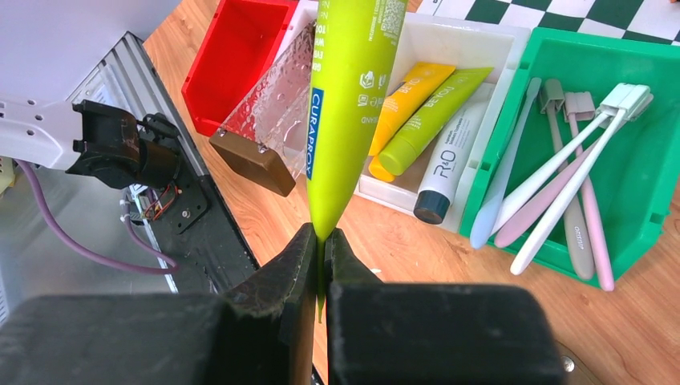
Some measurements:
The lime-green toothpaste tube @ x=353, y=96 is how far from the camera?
roughly 4.4 inches
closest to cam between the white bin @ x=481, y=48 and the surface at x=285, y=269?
the surface at x=285, y=269
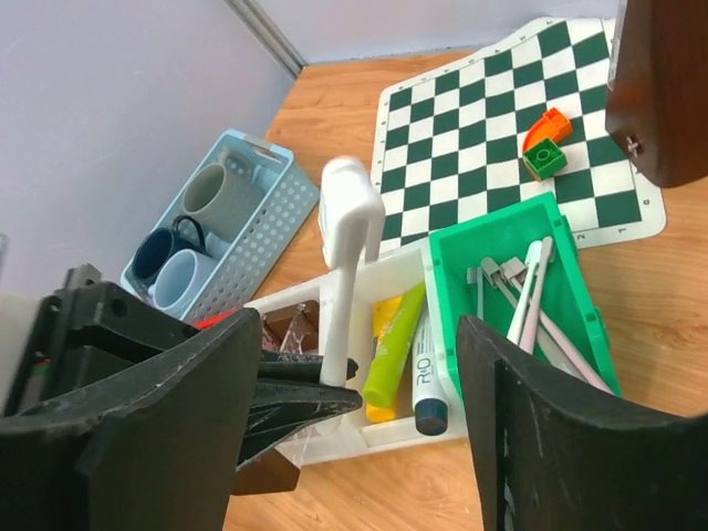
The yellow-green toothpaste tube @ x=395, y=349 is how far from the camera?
roughly 17.5 inches
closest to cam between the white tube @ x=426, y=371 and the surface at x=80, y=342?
the surface at x=80, y=342
